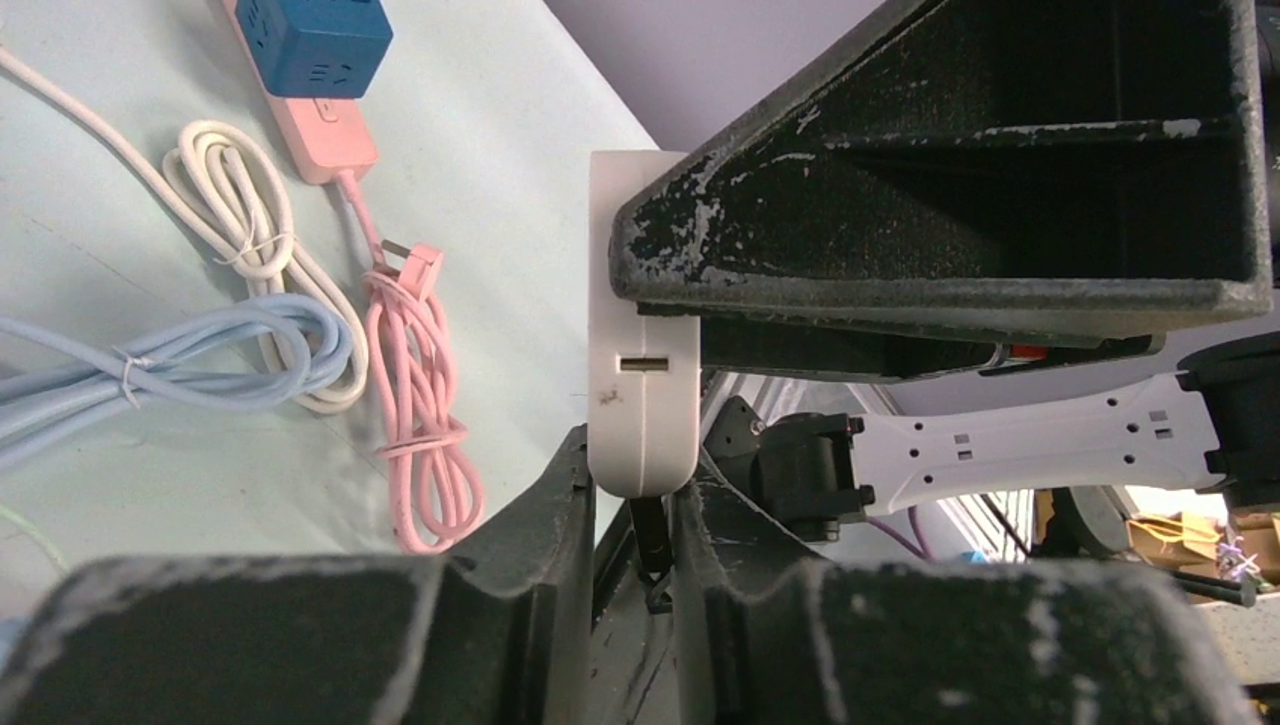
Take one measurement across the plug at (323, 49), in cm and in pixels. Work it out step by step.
Physical size ≈ 7.6 cm
Opposite edges: (249, 49), (387, 49)
Size in the image = 387 − 249 = 138 px
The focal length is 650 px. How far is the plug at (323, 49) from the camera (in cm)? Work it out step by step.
Depth = focal length × physical size / size in the image = 650 × 7.6 / 138 = 35.8 cm
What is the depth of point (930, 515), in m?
0.764
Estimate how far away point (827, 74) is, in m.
0.091
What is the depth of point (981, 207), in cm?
9.1
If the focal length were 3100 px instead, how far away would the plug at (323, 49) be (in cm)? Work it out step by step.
Depth = focal length × physical size / size in the image = 3100 × 7.6 / 138 = 170.7 cm
